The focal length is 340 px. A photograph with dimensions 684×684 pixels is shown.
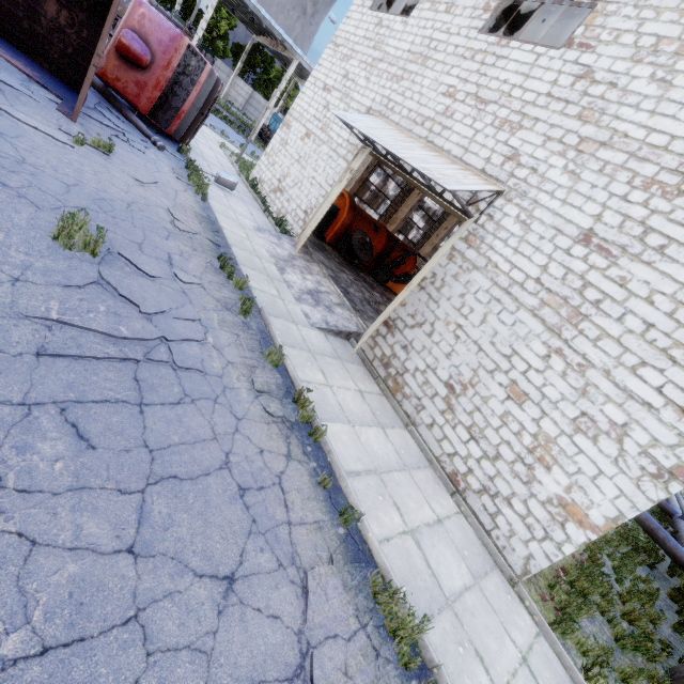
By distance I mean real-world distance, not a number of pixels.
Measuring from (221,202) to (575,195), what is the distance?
10228mm

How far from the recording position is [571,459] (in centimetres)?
621

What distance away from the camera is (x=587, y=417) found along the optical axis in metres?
6.18

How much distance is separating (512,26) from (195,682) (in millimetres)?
19427

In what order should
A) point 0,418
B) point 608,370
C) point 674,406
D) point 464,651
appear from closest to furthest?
point 0,418, point 464,651, point 674,406, point 608,370

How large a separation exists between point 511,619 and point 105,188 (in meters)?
10.8

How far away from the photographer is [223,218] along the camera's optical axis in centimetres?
1062

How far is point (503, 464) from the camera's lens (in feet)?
22.7

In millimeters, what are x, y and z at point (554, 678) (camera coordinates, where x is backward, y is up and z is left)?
(-4984, -4899, -3092)

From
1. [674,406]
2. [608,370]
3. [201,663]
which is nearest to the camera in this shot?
[201,663]

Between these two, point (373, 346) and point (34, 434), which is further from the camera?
point (373, 346)

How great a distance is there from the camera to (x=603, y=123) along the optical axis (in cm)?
704

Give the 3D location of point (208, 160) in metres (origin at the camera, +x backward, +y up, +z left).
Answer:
(-15.07, 7.98, 5.86)

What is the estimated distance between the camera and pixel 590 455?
6039mm

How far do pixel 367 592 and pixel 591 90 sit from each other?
1029 centimetres

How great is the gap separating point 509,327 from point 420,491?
391cm

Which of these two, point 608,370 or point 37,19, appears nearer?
point 608,370

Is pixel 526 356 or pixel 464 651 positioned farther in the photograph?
pixel 526 356

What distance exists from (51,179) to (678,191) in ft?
36.4

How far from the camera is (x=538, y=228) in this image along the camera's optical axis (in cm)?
745

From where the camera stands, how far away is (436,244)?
25.2 meters

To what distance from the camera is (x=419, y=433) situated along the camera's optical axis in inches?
324

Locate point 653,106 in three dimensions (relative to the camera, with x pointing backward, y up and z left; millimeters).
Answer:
(-6527, 4498, -5946)
